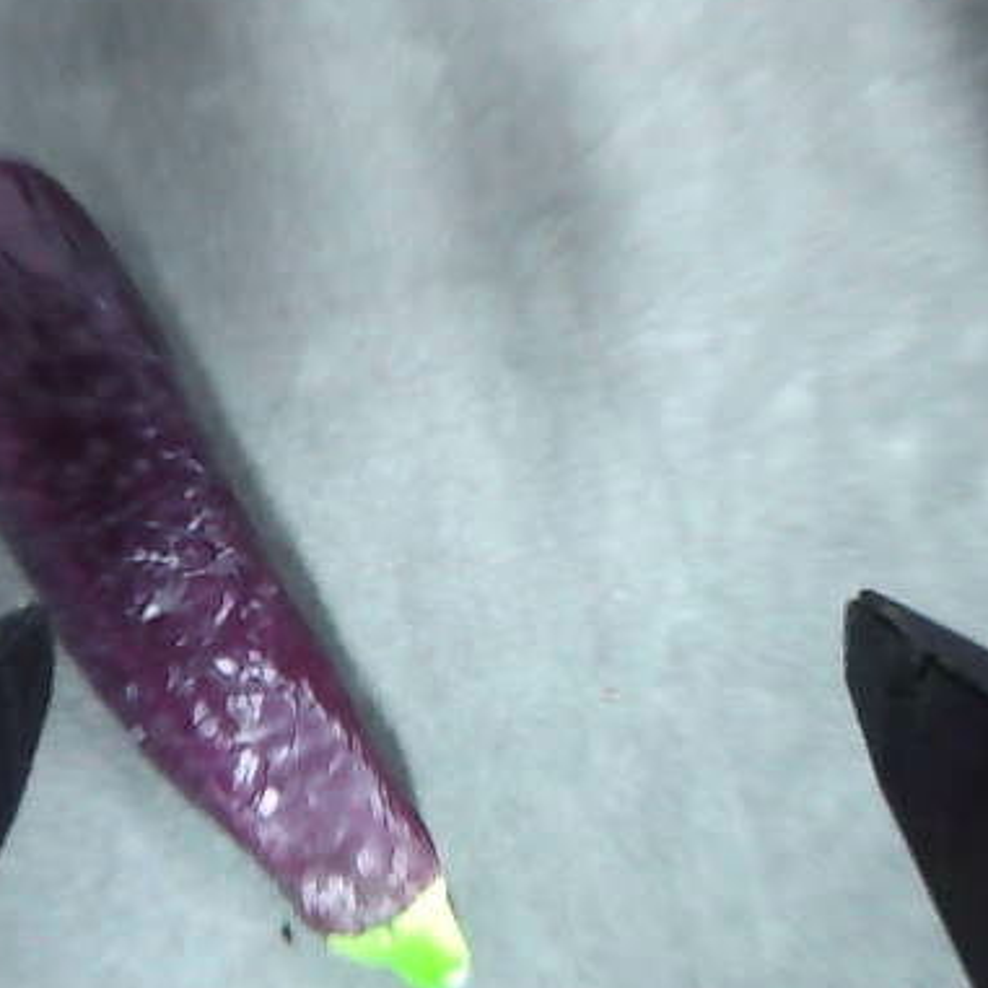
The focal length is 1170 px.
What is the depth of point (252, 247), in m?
0.233
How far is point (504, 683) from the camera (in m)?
0.238
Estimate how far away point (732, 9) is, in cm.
26.7
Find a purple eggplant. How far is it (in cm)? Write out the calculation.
Position in the image: (32, 356)
Edges: (66, 644), (258, 541)
Size in the image = √((258 − 66)² + (644 − 541)²) = 218 px
True size ≈ 3.5 cm
Distance from the camera = focal length × true size / size in the image = 1170 × 3.5 / 218 = 18.8 cm
